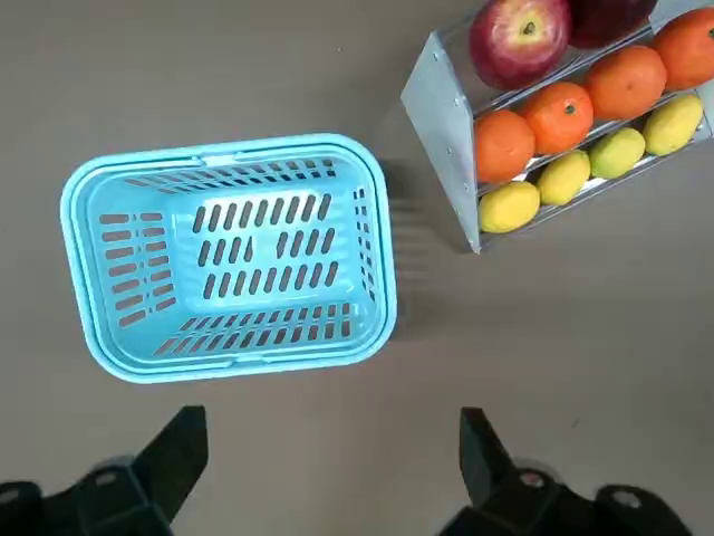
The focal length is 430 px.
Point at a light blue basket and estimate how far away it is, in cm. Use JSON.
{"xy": [227, 259], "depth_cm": 60.9}
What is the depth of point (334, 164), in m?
0.48
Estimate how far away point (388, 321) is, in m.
0.44
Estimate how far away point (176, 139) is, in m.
0.58
